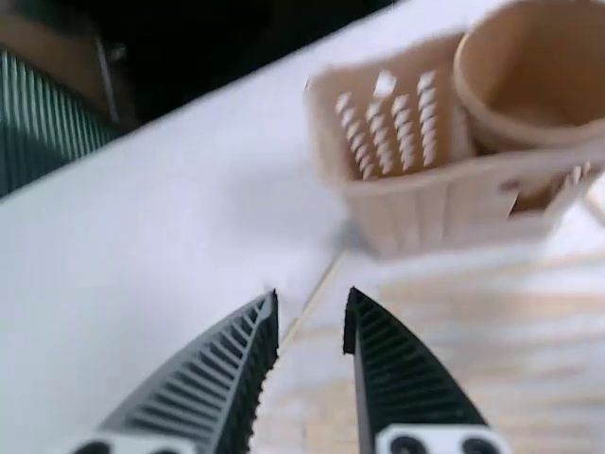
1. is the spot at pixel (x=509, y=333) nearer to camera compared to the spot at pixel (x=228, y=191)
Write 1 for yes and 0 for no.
1
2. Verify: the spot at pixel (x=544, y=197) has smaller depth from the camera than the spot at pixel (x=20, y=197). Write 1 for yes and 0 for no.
1
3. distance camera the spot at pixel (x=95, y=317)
The depth is 404 mm.
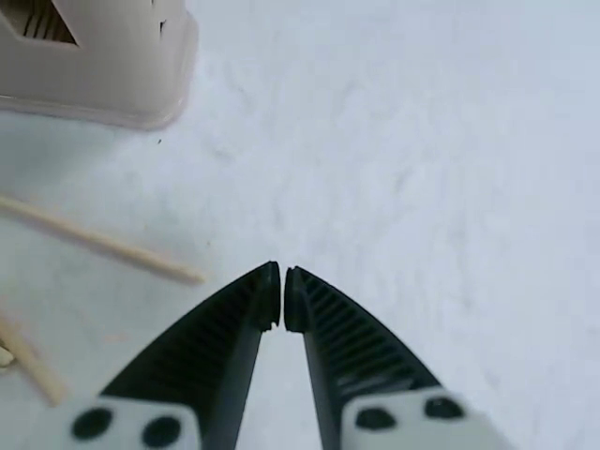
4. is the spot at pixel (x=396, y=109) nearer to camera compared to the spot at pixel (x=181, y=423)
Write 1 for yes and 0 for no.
0
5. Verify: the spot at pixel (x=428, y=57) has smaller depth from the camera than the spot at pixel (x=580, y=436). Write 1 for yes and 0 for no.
0
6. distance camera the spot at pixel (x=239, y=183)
The depth is 209 mm.
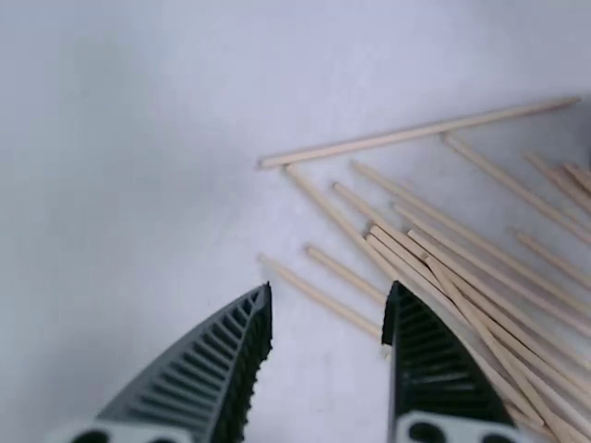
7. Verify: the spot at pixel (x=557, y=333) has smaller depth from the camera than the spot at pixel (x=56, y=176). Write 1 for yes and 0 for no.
1
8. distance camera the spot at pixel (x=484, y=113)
The depth is 246 mm.
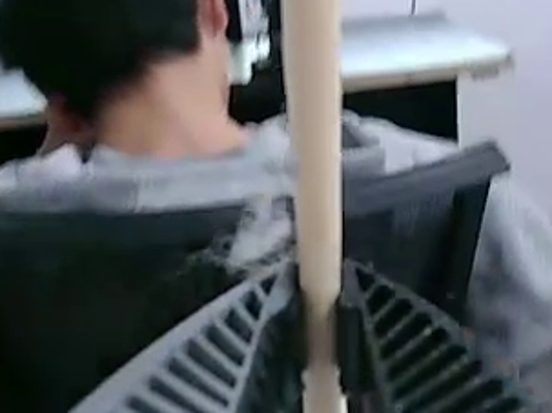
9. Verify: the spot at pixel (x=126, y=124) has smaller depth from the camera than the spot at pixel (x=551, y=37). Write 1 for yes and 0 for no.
1
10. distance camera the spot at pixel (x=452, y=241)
The depth is 699 mm.
